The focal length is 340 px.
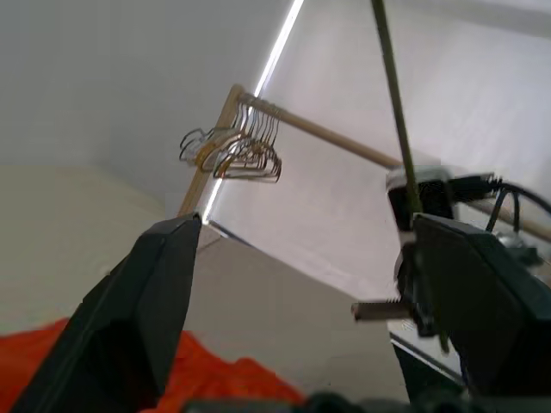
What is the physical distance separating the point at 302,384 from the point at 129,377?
0.411 metres

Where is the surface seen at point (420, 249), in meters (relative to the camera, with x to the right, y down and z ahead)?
(0.044, 0.013, 0.102)

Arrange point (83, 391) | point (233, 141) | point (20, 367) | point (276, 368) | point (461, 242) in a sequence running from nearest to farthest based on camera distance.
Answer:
point (83, 391), point (461, 242), point (20, 367), point (276, 368), point (233, 141)

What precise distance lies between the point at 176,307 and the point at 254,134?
81.4 cm

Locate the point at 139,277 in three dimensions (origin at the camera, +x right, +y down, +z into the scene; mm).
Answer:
(-27, 14, 67)

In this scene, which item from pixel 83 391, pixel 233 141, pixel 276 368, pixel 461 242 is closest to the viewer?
pixel 83 391

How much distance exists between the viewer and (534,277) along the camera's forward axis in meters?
0.067

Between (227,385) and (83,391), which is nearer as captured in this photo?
(83,391)

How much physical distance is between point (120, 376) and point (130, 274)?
2.0cm

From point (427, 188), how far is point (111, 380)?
242 mm

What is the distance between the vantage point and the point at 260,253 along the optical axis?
839 millimetres

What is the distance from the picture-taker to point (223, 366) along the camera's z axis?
385 millimetres

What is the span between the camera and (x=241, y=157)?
830mm

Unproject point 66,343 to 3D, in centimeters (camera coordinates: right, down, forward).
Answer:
(-3.6, 2.4, 5.7)

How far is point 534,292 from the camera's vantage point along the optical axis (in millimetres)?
63

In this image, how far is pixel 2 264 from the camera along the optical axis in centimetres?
40.7

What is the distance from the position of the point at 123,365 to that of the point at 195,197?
0.846 metres

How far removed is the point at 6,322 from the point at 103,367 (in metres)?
0.367

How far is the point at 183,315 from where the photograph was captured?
0.090 m

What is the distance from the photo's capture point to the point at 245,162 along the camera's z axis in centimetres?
86.3

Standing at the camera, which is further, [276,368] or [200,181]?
[200,181]

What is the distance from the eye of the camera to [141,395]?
69mm
